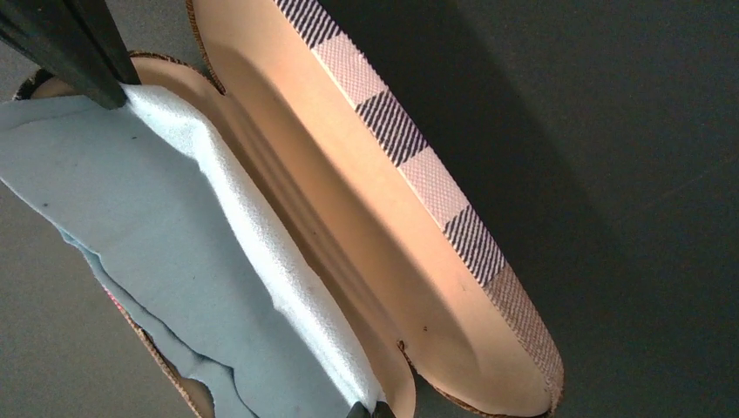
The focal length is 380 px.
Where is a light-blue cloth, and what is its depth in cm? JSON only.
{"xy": [91, 169], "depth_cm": 10.8}
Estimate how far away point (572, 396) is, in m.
0.132
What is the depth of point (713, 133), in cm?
11.6
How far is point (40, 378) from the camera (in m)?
0.174
